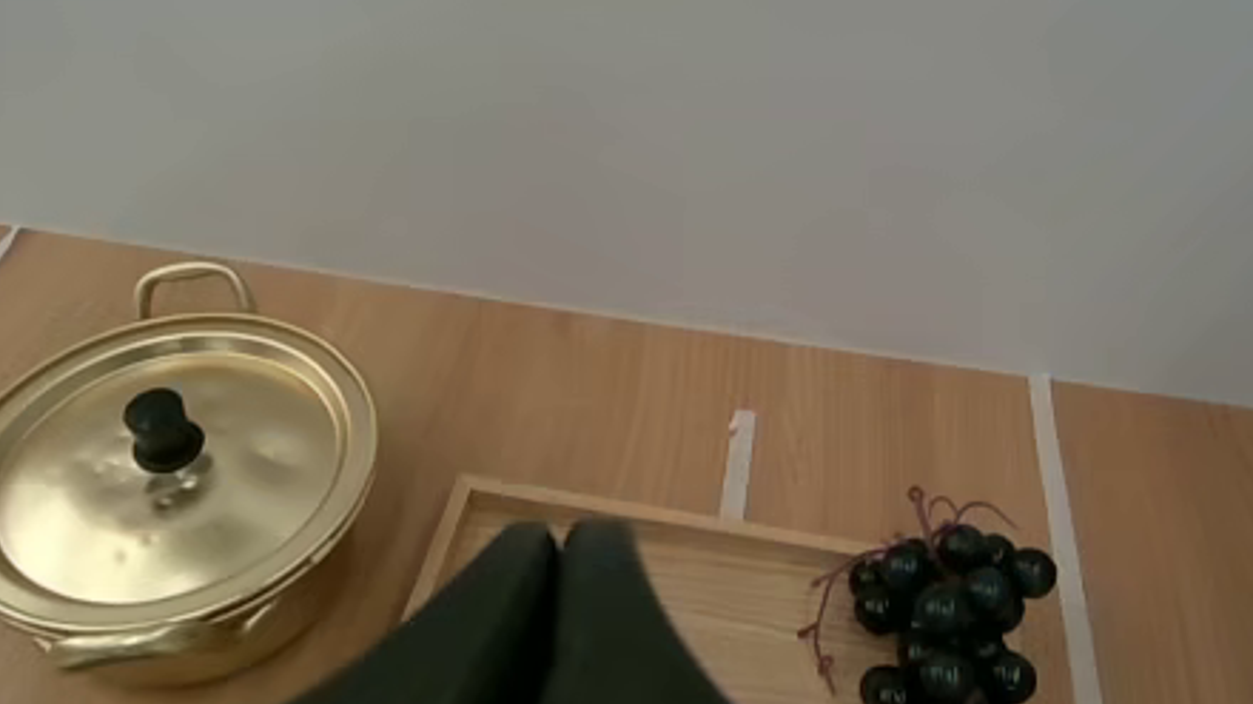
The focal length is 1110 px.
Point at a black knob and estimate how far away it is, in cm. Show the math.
Pixel: (166, 440)
Endpoints: (138, 398), (183, 466)
Size in the image = sqrt((183 - 138)**2 + (466 - 398)**2) = 82 px
True size ~ 3.4 cm
Distance from the camera = focal length * true size / size in the image = 1110 * 3.4 / 82 = 46.0 cm
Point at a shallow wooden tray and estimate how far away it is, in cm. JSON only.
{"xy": [730, 582], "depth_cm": 50.3}
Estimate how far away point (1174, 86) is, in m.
0.503
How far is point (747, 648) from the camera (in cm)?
47.9
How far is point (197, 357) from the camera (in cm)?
50.8
